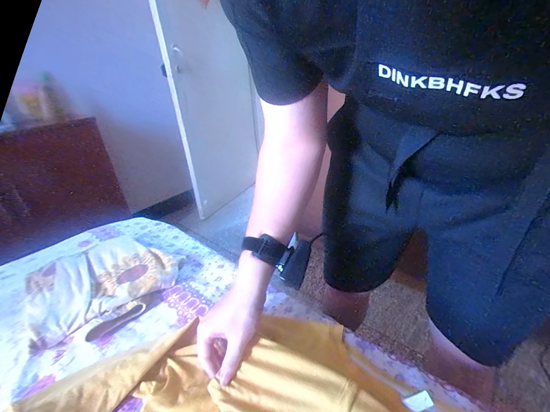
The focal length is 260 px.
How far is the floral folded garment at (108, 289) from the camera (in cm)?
59.2
